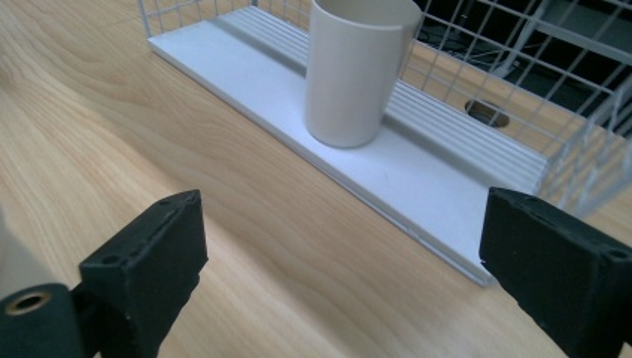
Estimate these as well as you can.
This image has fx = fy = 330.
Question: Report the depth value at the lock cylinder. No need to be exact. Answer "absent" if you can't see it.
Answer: absent

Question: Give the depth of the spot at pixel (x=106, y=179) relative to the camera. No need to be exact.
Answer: 24 cm

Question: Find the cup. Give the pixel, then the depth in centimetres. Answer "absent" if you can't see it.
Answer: (x=358, y=70), 21 cm

